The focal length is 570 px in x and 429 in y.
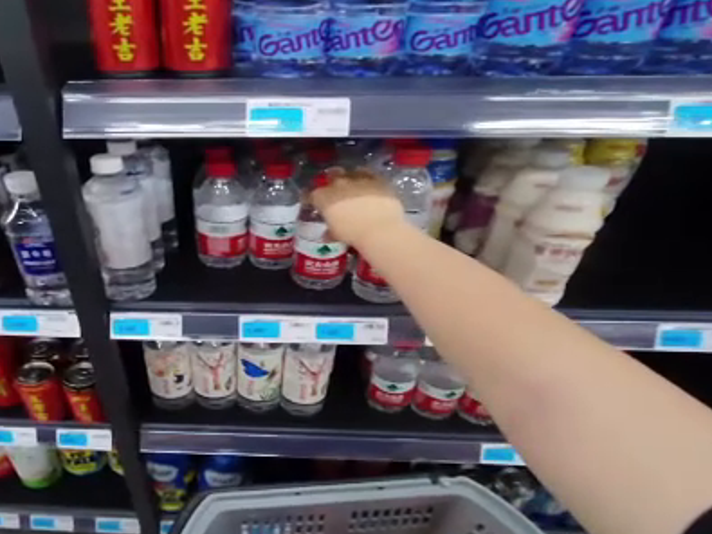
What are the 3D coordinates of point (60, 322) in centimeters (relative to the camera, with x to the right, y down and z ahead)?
(-32.7, 8.3, 58.5)

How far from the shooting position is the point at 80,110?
0.427 m

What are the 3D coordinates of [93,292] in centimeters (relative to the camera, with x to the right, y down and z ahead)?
(-26.3, 3.4, 53.8)

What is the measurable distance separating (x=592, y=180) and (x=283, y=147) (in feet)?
1.101

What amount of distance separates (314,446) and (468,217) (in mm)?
532

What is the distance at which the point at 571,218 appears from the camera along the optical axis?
0.615 meters

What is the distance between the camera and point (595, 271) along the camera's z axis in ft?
4.536

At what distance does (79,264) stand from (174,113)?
209 millimetres

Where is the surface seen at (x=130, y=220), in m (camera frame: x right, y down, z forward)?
(-0.224, -0.063, 0.543)

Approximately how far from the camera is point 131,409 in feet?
2.338

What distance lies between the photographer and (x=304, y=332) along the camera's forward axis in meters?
0.623

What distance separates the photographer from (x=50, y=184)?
1.467 ft

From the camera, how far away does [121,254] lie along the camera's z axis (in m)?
0.549

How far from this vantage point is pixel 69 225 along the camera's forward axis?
478 millimetres

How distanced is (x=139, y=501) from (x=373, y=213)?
0.771m

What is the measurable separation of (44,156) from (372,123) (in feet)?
1.028

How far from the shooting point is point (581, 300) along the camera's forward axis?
1438mm
